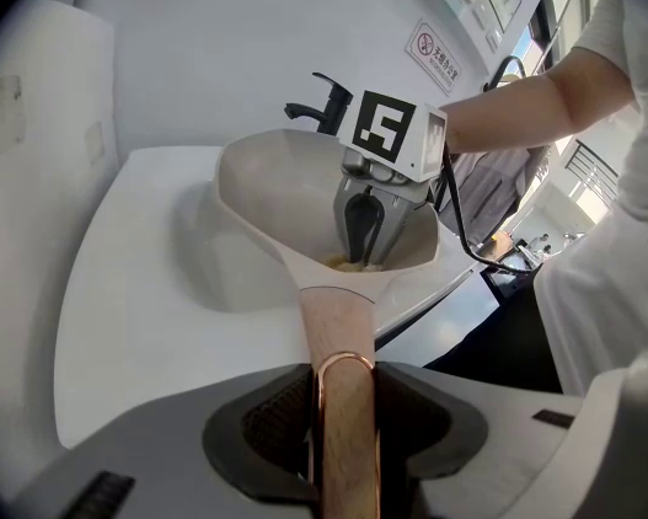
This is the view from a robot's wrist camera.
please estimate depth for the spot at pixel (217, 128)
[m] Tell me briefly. In camera coordinates, the spot at pixel (217, 128) has a depth of 0.307 metres.
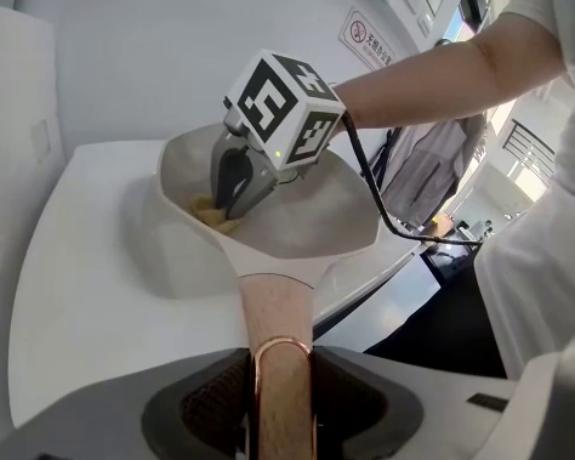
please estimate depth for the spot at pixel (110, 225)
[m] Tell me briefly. In camera coordinates, the spot at pixel (110, 225) has a depth of 0.149 metres.
